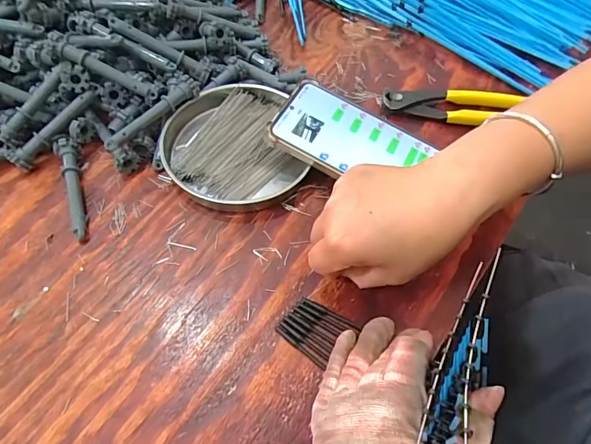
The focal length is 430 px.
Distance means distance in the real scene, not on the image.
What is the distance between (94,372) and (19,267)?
108 millimetres

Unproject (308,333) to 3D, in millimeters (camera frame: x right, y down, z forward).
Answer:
(9, 78, 300)

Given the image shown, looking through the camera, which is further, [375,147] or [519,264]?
[519,264]

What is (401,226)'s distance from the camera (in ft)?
0.813

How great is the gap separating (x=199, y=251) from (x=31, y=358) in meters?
0.133

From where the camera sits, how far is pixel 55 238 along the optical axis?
34.0cm

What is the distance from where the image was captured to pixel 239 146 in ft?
1.245

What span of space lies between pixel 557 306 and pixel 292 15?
41.8 cm

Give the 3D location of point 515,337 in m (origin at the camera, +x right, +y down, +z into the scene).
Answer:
(0.223, 0.117, 0.434)

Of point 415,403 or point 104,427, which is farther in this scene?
point 104,427

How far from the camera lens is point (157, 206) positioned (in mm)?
356

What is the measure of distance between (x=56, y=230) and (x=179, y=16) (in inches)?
9.09

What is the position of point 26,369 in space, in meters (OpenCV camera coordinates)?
(-0.180, 0.099, 0.286)

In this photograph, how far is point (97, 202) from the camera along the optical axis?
356mm

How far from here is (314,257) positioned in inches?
10.93

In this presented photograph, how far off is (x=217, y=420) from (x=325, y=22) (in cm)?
42.4

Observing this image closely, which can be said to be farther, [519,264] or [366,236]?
[519,264]

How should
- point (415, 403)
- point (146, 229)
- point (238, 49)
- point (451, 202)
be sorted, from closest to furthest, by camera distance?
point (415, 403)
point (451, 202)
point (146, 229)
point (238, 49)

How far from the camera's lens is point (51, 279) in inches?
12.60

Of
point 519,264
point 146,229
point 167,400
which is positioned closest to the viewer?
point 167,400

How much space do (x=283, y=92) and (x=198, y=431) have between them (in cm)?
28.7

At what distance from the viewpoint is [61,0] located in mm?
393

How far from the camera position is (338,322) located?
0.306 meters
